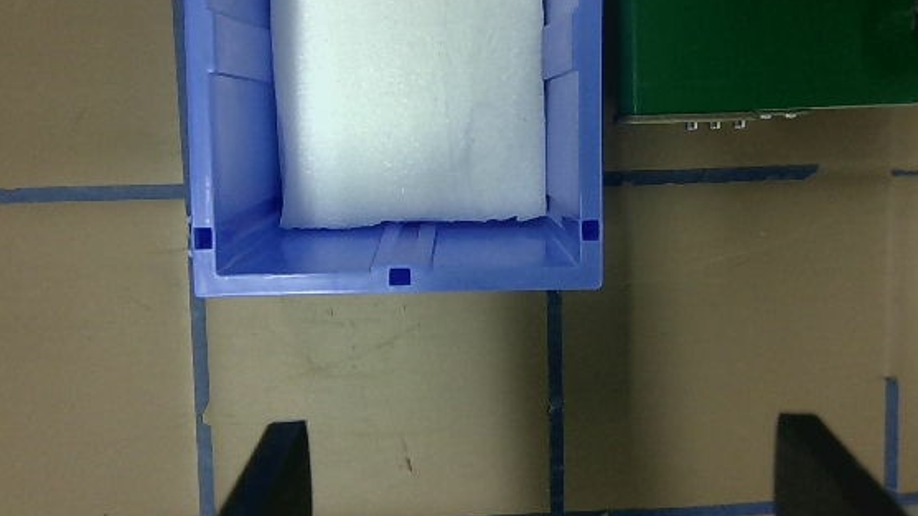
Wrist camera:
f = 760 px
the blue bin near (244, 256) approach depth from the fingertips: 25 cm.
lateral gap from the fingertips to the blue bin near (244, 256): Left: 14 cm.
